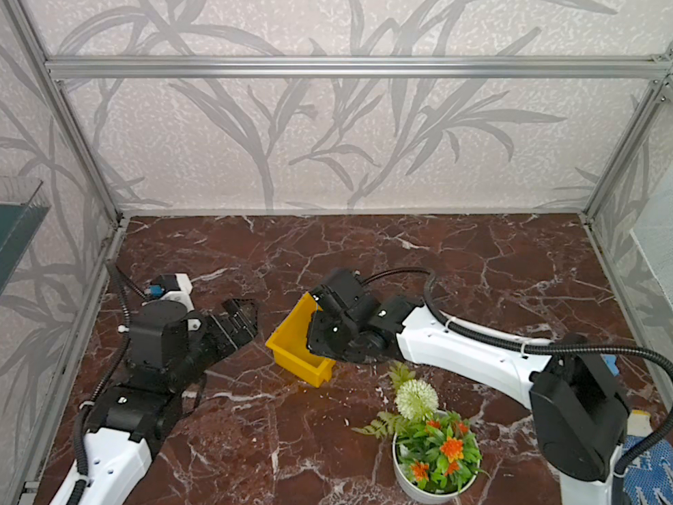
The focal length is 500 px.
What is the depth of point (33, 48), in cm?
91.0
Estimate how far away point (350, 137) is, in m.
1.117
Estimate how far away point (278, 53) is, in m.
0.967
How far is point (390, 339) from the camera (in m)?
0.636
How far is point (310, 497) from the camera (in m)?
0.828
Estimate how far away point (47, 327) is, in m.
1.008
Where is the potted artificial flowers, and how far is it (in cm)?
(437, 451), 68.5 cm
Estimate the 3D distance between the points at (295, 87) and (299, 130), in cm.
10.2
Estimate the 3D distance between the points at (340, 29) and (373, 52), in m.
0.080
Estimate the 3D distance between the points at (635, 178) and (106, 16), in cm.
113.7
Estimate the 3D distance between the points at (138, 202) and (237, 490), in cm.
75.2
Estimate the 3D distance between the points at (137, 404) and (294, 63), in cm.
70.0
